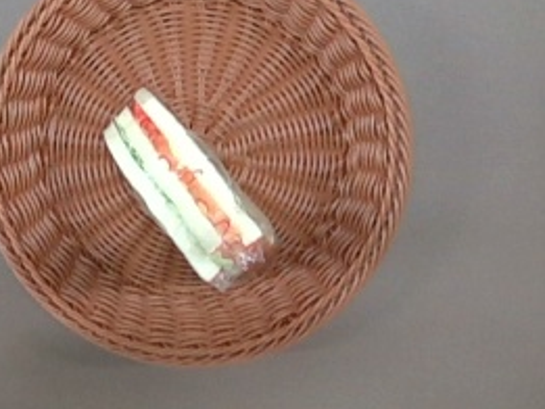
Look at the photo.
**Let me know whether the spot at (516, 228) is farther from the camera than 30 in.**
no

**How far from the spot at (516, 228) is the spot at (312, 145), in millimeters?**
171 mm

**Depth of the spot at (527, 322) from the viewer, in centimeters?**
64.7 cm

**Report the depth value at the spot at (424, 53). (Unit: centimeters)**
60.4 cm

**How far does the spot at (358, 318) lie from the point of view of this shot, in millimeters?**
633 mm

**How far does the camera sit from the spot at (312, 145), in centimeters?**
59.2 cm

